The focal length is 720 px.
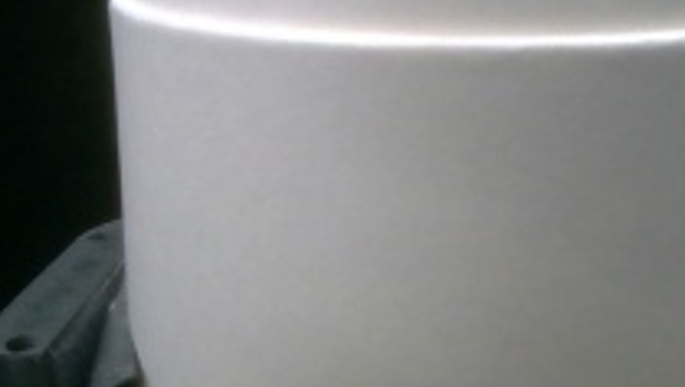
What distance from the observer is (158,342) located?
6.6cm

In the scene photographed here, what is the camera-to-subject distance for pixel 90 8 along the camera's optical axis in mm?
1317

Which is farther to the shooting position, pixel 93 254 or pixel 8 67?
pixel 8 67

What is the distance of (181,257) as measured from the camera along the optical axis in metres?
0.061

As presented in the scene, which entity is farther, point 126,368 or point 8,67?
point 8,67

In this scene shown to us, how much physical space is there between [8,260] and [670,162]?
1.402 metres

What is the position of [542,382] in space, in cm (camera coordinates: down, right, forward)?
(1.4, 1.5, 5.3)

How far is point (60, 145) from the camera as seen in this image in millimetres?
1334

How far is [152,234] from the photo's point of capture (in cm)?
6.4

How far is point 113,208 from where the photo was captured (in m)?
1.444

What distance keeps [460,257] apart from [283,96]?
0.017 meters

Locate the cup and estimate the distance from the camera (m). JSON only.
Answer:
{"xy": [463, 241], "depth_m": 0.050}

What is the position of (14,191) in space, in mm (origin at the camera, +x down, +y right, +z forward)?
(-3, -588, 1286)

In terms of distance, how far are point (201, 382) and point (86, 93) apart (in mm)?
1388

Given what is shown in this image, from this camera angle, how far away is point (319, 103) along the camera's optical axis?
5.0cm

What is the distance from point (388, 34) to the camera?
0.158 ft

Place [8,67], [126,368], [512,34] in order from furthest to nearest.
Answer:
[8,67] > [126,368] > [512,34]
